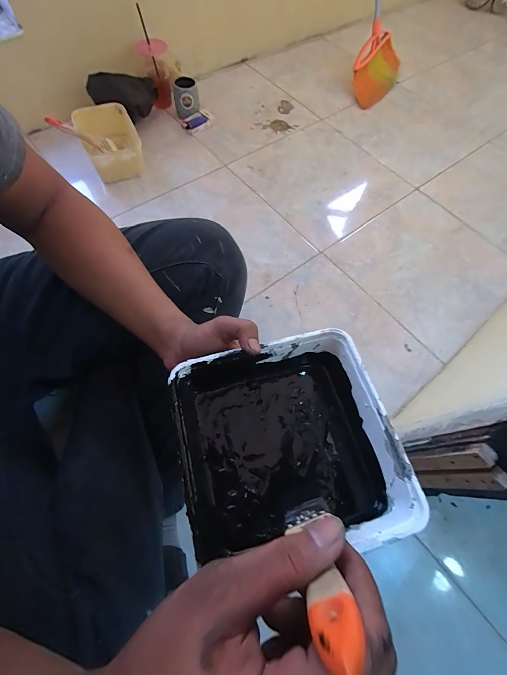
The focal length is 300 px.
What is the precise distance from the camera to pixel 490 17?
133.4cm

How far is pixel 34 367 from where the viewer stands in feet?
1.37

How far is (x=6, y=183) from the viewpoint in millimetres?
304

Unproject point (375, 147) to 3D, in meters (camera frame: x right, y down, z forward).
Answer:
(0.387, -0.601, 0.953)

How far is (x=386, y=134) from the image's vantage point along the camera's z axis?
39.36 inches

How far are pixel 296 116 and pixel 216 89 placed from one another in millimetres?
298

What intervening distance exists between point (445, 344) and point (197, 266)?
1.836 ft

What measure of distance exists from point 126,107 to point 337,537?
1049 millimetres

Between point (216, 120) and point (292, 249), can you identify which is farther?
point (216, 120)

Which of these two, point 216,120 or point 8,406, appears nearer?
point 8,406

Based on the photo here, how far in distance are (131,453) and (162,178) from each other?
2.546 feet

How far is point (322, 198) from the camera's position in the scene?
0.83m

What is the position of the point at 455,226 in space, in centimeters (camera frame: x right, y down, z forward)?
(54.8, -30.1, 81.8)

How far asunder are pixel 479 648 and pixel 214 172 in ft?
3.62

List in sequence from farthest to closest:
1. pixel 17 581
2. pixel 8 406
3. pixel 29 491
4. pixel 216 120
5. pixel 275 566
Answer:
1. pixel 216 120
2. pixel 8 406
3. pixel 29 491
4. pixel 17 581
5. pixel 275 566

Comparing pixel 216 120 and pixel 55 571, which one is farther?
pixel 216 120

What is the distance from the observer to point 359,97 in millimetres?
1097

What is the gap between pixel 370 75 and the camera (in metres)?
1.07

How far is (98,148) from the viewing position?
771 millimetres

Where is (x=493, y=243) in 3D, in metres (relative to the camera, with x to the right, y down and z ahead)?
(0.641, -0.252, 0.807)

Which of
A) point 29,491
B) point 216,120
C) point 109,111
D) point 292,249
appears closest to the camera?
point 29,491

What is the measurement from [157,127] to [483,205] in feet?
3.27

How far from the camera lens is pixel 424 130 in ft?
3.31
